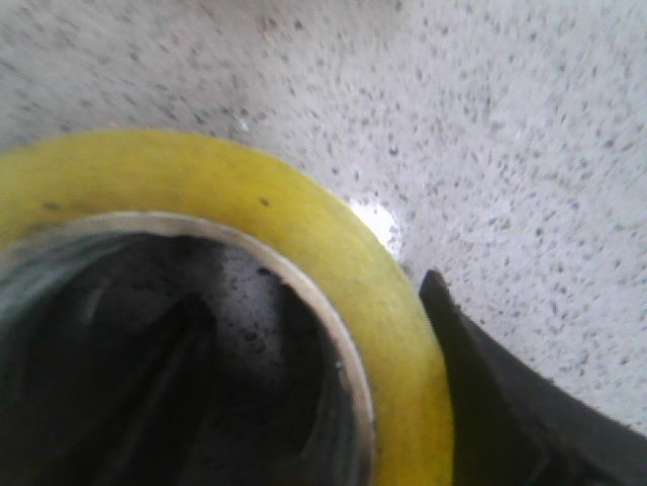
Which would the camera see as farther away: the surface at (222,76) or the surface at (459,348)?
Answer:
the surface at (222,76)
Can you measure the surface at (169,385) to the surface at (455,211), in centimeters?
Answer:
around 9.1 centimeters
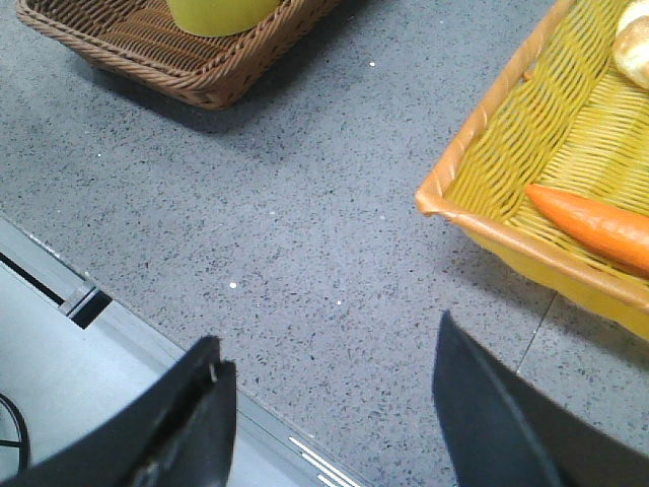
Which would the camera see as farther away: the surface at (154,215) or the surface at (332,462)?
Answer:
the surface at (154,215)
Can you measure the surface at (509,380) to the surface at (332,462), in centimeters?
Answer:
around 20.6 centimeters
